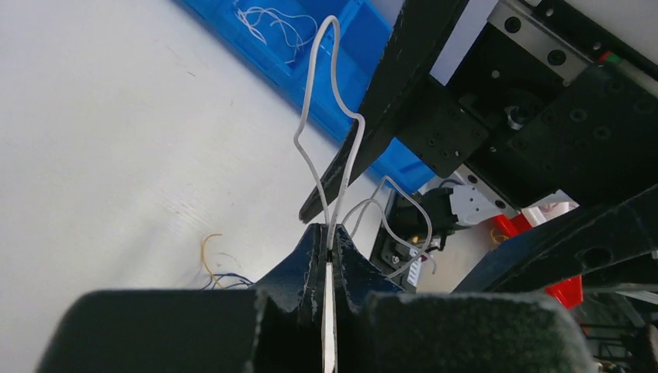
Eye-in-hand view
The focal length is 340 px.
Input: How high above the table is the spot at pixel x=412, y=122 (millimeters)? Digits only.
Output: 349
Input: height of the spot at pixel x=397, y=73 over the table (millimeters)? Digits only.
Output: 375
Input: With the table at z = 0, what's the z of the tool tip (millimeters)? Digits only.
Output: 333
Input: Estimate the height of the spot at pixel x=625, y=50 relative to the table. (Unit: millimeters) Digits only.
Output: 439
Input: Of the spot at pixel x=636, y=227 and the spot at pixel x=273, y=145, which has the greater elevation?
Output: spot at pixel x=636, y=227
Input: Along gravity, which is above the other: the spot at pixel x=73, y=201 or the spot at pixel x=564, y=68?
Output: spot at pixel x=564, y=68
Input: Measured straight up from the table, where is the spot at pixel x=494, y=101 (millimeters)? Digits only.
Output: 391
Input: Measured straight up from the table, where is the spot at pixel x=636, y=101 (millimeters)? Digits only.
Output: 437
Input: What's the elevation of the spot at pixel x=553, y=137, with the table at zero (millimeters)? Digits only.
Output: 411
